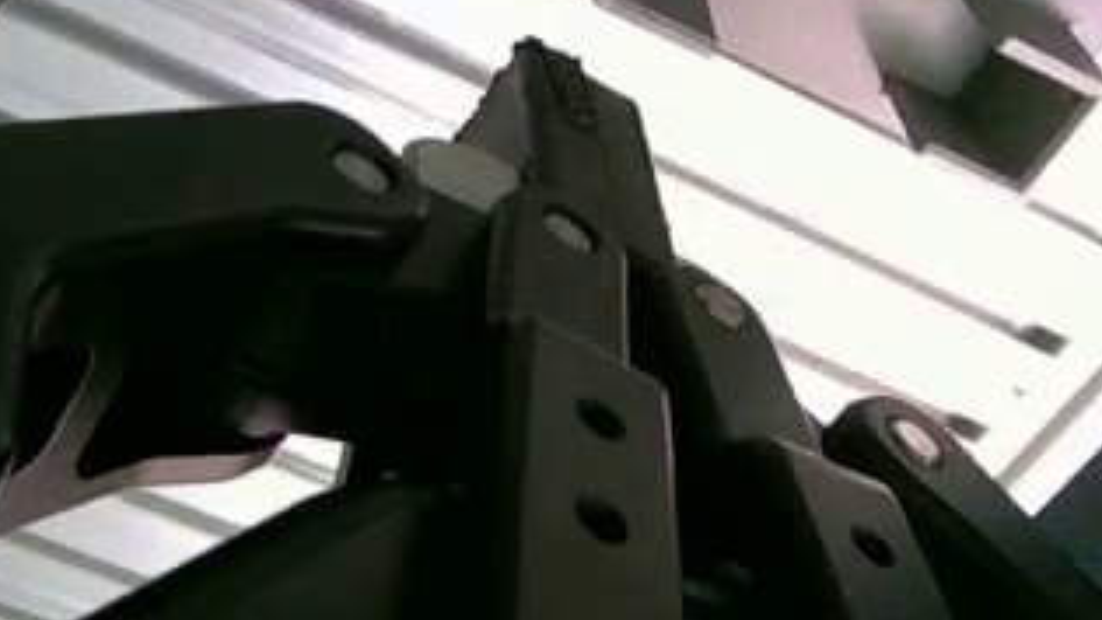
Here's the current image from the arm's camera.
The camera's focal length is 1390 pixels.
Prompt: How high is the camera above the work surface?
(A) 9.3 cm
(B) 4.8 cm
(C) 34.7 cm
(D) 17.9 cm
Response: C

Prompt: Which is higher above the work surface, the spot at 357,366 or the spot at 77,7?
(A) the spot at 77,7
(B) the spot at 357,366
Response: B

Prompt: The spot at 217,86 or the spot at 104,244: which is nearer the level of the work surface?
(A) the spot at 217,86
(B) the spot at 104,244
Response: A

